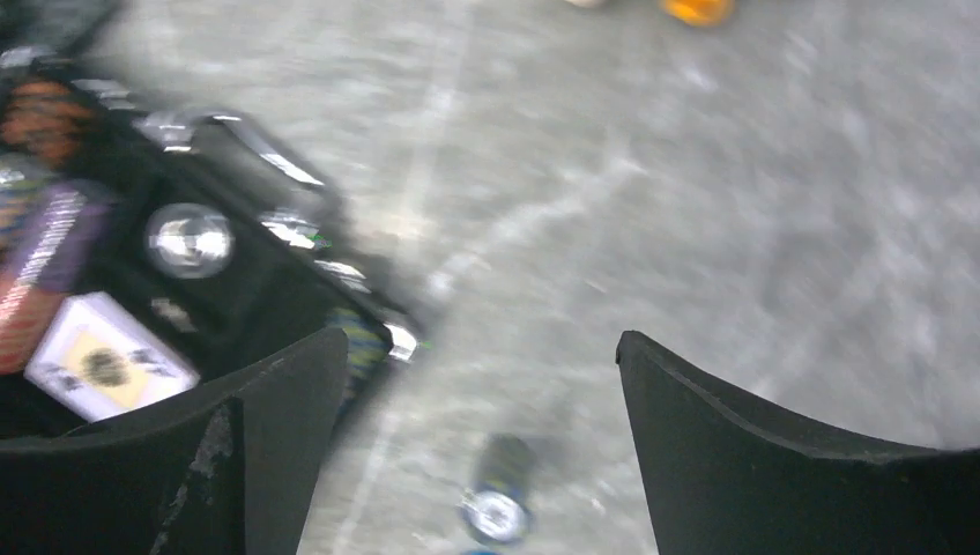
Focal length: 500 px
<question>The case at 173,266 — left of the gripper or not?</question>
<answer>yes</answer>
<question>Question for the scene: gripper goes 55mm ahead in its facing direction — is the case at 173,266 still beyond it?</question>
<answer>yes</answer>
